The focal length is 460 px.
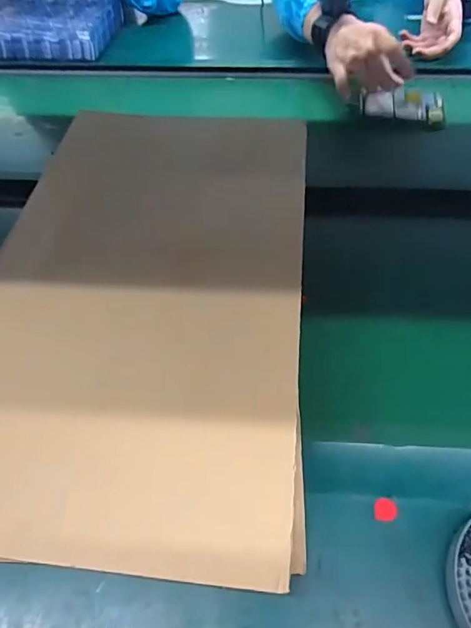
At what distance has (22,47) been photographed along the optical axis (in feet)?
2.53

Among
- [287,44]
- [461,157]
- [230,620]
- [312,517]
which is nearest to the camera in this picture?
[230,620]

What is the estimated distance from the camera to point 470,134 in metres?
0.74

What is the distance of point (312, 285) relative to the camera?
1.928ft

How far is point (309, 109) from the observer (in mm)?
798

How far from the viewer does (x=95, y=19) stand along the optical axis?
81.4 centimetres

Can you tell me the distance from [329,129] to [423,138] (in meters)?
0.16

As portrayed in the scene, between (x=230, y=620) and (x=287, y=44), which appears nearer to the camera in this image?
(x=230, y=620)

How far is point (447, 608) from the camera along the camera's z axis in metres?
0.31

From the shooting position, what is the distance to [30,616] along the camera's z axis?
32.1 cm

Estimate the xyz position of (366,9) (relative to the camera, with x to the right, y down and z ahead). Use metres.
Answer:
(0.284, -0.659, 1.002)

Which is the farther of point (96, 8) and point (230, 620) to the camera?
point (96, 8)

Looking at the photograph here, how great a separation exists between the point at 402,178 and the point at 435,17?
0.26m

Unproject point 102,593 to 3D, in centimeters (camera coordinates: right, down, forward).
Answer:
(-9.4, 19.6, 32.6)

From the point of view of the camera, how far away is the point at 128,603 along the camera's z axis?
32.1cm

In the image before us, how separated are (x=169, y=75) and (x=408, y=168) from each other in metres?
0.43

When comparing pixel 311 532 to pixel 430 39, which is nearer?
pixel 311 532

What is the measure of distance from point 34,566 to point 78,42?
2.524 ft

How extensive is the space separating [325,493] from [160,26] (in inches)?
38.92

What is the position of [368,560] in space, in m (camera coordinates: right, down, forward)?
(0.095, 0.177, 0.332)

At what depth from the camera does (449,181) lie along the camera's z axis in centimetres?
79.0

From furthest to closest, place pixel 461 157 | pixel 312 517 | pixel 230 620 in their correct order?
pixel 461 157 > pixel 312 517 > pixel 230 620

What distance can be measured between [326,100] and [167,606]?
29.87 inches
